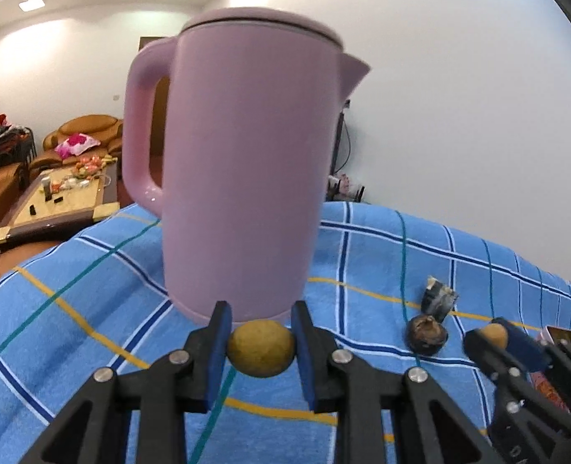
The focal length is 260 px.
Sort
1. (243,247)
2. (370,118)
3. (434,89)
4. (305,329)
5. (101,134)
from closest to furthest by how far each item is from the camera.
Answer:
(305,329) < (243,247) < (434,89) < (370,118) < (101,134)

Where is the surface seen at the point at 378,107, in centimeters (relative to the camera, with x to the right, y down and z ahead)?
(61.4, -80.1, 142.5)

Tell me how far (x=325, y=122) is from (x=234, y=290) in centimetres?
13.0

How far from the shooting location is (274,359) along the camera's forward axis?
0.09 metres

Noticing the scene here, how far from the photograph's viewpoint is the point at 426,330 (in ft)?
0.62

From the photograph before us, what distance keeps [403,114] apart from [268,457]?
1.65m

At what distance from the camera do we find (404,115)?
1311mm

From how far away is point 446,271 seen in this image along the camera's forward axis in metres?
0.28

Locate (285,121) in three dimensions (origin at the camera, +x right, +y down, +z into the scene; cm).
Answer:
(0.1, -6.2, 13.4)

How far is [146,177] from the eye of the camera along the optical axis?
8.09 inches

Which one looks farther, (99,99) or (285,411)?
(99,99)

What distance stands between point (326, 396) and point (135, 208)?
1.103ft

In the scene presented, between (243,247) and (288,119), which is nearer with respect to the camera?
(288,119)

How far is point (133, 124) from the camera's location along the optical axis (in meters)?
0.18

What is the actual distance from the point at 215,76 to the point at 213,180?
0.202 feet

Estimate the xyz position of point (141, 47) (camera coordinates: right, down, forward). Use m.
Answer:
(-2.105, -2.918, 2.685)

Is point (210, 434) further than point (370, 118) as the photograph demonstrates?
No

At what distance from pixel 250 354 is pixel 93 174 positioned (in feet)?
6.44

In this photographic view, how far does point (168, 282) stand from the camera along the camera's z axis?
0.656ft

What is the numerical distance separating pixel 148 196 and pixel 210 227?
0.295 feet

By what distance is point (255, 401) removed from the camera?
0.14 metres

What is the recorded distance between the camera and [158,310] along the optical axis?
0.622 ft

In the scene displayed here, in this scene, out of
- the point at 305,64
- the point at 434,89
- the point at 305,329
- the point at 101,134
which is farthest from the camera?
the point at 101,134
